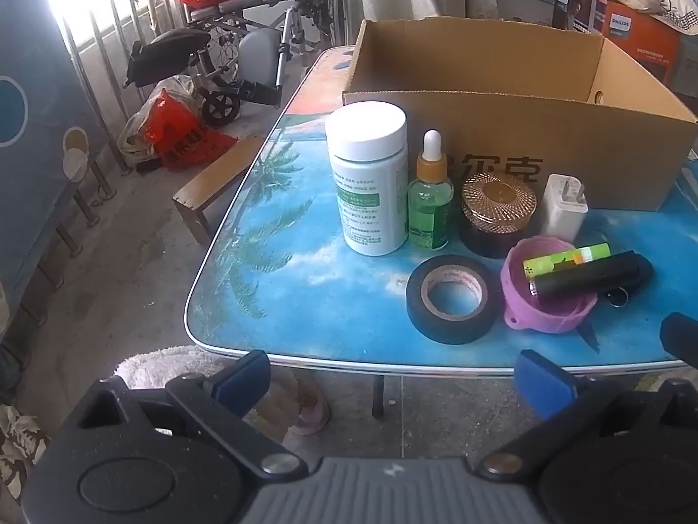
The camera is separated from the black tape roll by 26.8cm.
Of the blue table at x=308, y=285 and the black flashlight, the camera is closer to the black flashlight.
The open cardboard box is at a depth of 26.5cm.
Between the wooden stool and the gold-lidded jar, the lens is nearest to the gold-lidded jar.
